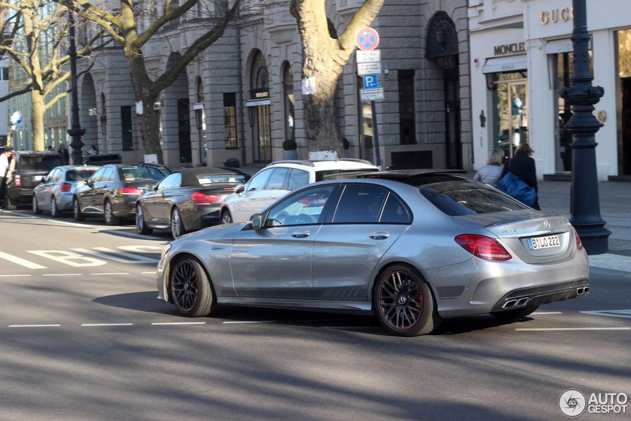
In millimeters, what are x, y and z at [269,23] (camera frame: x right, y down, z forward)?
(-1926, -7786, 34562)

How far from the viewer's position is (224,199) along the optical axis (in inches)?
603

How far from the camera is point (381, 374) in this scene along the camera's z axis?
5793 millimetres

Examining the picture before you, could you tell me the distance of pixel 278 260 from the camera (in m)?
7.64

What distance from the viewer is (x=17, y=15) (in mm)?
42938

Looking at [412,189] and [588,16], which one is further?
[588,16]

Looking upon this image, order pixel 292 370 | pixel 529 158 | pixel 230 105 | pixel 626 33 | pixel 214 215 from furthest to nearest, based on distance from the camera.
pixel 230 105 > pixel 626 33 > pixel 214 215 > pixel 529 158 > pixel 292 370

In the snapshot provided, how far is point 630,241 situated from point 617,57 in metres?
10.2

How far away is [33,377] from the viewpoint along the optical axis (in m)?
5.98

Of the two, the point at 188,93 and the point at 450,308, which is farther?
the point at 188,93

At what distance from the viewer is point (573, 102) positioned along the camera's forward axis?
476 inches

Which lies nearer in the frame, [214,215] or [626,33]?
[214,215]

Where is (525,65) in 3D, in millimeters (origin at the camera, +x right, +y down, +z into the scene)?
(6216, -4281, 24516)

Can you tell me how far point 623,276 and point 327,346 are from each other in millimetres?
4927

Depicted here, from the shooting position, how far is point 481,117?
2650cm

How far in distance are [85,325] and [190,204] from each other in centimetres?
772

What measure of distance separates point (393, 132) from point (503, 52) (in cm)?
584

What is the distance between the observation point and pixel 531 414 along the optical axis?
15.7ft

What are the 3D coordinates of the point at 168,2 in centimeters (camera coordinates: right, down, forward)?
(-480, -680, 2709)

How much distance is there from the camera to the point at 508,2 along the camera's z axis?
2427 centimetres

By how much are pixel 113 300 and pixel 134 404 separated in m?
4.32

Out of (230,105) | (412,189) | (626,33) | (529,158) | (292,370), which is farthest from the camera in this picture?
(230,105)

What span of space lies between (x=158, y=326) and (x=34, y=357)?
1.43 metres
